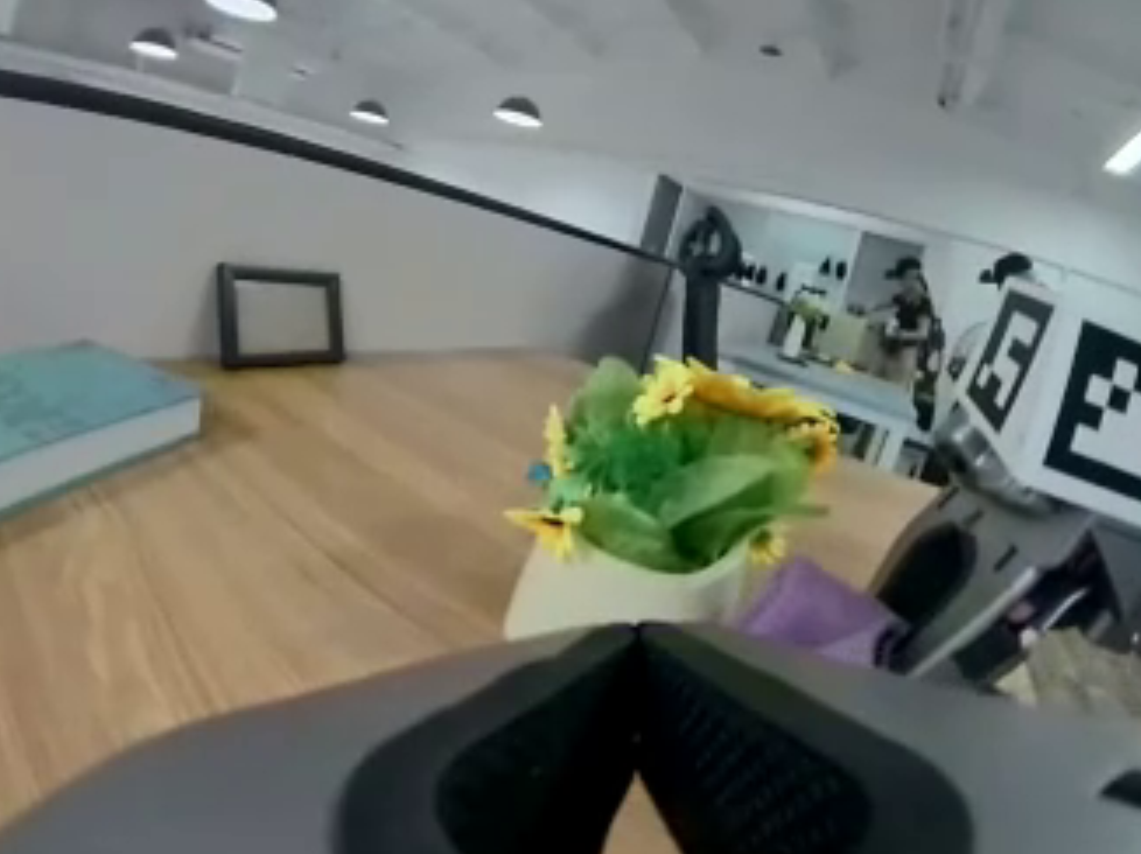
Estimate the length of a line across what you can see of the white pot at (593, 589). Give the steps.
True span ≈ 10.4 cm
Opposite edges: (516, 594), (743, 577)
Span in pixels = sqrt((743 - 516)^2 + (594 - 577)^2) = 228 px
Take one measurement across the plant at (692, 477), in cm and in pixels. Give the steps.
True span ≈ 13.2 cm
Opposite edges: (546, 435), (815, 514)
Span in pixels = sqrt((815 - 546)^2 + (514 - 435)^2) = 280 px
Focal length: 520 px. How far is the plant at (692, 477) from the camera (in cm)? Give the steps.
Depth = focal length * true span / span in pixels = 520 * 13.2 / 280 = 24.5 cm
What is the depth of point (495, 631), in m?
0.248
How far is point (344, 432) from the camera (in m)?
0.428
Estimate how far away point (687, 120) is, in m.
5.579
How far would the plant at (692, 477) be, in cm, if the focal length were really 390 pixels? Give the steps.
Depth = focal length * true span / span in pixels = 390 * 13.2 / 280 = 18.4 cm
